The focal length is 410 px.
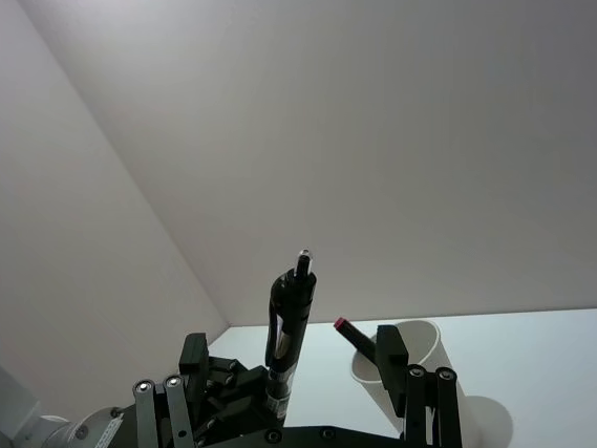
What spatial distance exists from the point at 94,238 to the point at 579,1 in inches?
34.95

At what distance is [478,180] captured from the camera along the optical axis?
1.524 feet

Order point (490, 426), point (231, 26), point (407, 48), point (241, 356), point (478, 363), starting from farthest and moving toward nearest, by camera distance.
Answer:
1. point (241, 356)
2. point (231, 26)
3. point (478, 363)
4. point (407, 48)
5. point (490, 426)

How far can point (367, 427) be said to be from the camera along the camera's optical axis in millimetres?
475

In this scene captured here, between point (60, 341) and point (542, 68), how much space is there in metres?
0.891

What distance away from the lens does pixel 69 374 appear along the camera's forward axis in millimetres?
798

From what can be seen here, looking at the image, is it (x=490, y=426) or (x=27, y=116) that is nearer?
(x=490, y=426)

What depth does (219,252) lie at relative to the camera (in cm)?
89.3

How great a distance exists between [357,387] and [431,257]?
0.655ft

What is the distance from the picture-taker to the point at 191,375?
0.515ft

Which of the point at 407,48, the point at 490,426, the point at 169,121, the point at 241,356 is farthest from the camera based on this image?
the point at 241,356

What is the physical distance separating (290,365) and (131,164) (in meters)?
0.880

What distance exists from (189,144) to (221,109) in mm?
133

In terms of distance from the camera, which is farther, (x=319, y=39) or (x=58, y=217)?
(x=58, y=217)

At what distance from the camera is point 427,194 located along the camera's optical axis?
513mm

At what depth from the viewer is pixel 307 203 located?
649 mm

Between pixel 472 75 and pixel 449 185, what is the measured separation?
0.128 meters

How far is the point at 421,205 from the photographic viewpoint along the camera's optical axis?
52.7cm

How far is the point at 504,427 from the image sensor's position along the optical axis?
385mm

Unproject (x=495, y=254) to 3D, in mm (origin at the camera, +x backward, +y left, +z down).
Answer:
(-498, -234, 36)

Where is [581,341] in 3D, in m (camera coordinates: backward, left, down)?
(-0.426, -0.286, 0.119)

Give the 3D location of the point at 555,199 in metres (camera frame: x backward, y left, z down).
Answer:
(-0.427, -0.261, -0.025)

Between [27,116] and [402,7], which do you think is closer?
[402,7]
